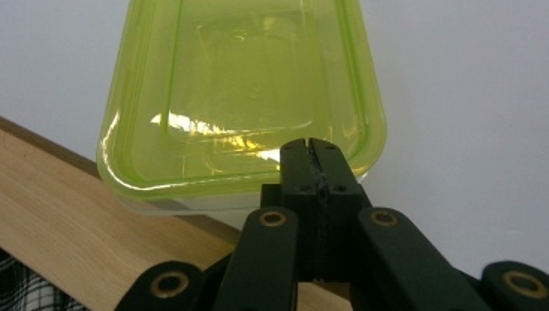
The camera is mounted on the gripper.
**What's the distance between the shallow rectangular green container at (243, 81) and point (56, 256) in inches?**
5.5 inches or so.

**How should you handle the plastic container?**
Grip it gently and keep it level so that the plastic isn't crushed and anything inside doesn't shift.

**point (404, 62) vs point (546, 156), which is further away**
Point (404, 62) is further.

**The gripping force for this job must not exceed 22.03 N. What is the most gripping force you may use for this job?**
The most gripping force you may use is 22.03 N.

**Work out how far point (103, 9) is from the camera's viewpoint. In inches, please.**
I'd say 9.5 inches.

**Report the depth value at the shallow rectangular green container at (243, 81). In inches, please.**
7.9 inches from the camera.

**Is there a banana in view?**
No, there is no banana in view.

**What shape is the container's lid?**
The lid is rectangular with rounded corners.

